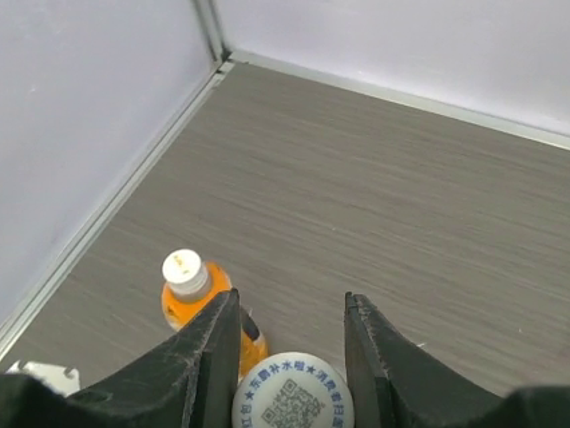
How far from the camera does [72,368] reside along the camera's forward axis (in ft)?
1.95

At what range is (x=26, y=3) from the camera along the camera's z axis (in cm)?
59.2

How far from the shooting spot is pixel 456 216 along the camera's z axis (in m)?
0.63

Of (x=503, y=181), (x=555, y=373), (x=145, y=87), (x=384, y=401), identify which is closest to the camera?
(x=384, y=401)

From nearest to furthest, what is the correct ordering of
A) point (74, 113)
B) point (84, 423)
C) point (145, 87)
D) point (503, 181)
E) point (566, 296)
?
point (84, 423) < point (566, 296) < point (503, 181) < point (74, 113) < point (145, 87)

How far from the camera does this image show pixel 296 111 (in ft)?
2.52

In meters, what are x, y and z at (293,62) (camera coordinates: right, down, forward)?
(0.014, -0.240, 0.845)

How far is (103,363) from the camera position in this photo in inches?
23.28

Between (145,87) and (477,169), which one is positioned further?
(145,87)

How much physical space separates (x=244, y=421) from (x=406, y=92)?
711 mm

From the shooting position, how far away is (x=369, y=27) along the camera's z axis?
2.370ft

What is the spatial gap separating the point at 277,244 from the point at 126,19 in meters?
0.37

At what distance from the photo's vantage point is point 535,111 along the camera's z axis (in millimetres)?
689

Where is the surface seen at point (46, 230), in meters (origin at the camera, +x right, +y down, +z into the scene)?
(-0.321, 0.023, 0.714)

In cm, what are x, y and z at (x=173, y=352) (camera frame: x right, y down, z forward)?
(-2.1, 2.6, 9.8)

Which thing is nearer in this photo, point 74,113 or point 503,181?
point 503,181

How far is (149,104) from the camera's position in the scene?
0.81m

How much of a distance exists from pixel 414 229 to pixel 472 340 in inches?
5.93

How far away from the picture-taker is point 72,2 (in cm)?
64.2

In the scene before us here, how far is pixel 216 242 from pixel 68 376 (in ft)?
0.75

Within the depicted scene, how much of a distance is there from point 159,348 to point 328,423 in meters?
0.04

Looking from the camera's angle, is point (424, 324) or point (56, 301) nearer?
point (424, 324)

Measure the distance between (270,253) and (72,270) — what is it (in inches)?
10.08
